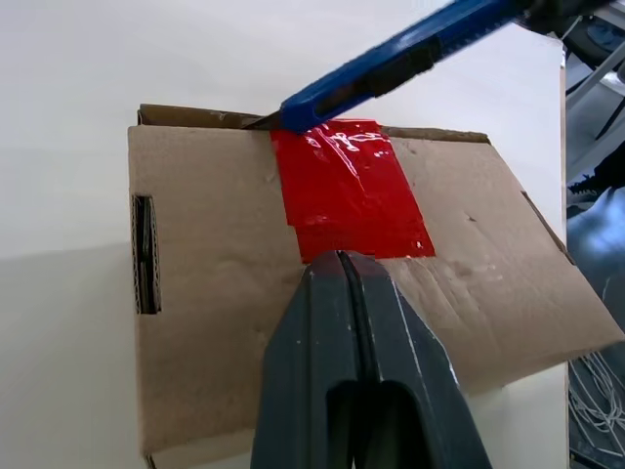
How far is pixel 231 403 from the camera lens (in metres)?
0.081

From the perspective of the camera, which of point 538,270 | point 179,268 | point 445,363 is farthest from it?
point 538,270

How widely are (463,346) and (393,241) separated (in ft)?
0.118

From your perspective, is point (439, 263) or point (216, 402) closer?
point (216, 402)

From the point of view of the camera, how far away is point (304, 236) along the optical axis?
0.364ft

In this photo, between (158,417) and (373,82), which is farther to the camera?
(373,82)

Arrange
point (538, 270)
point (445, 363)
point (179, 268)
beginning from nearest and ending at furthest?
point (445, 363), point (179, 268), point (538, 270)

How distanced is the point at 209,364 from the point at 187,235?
1.35 inches

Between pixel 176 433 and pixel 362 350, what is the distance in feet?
0.136

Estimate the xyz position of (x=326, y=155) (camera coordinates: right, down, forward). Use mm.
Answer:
(6, -28, 131)

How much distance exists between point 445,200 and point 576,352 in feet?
0.205

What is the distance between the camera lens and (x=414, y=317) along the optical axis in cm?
6.9

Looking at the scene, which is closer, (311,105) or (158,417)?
(158,417)

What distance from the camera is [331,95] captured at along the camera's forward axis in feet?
0.407

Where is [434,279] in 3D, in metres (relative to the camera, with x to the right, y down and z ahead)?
(0.039, 0.013, 0.119)

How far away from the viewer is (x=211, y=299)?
3.66 inches

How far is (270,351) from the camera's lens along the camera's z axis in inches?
2.81

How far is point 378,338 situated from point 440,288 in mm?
61

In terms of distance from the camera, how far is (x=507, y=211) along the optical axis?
0.147 m

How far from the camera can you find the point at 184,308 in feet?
0.298

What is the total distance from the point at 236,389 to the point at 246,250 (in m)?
0.036

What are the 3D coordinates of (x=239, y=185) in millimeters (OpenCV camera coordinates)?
(-21, -16, 114)

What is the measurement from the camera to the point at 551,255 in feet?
0.454
